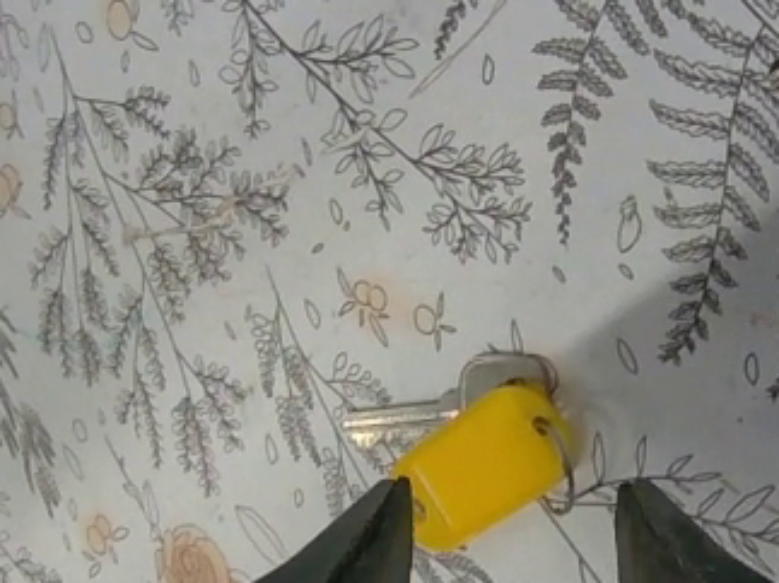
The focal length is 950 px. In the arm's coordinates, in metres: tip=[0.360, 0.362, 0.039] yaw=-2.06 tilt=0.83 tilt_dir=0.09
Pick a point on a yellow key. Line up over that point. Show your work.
Yellow key: at (502, 451)
Going straight down, the gripper lands at: (603, 450)
Offset right in the picture ≈ -0.018 m
Offset up in the picture ≈ 0.000 m
Picture right, in the arm's axes = (cos(yaw), sin(yaw)) = (cos(-2.06), sin(-2.06)) = (-0.470, -0.883)
Picture up, in the arm's axes = (-sin(yaw), cos(yaw)) = (0.883, -0.470)
Move = offset right × picture right + offset up × picture up = -0.018 × (-0.470, -0.883) + 0.000 × (0.883, -0.470) = (0.008, 0.016) m
Target = tip + move = (0.360, 0.362) + (0.008, 0.016) = (0.368, 0.378) m
Distance to move = √(0.008² + 0.016²) = 0.018 m
Lined up already (within 0.02 m)? 0.018 < 0.02, so yes
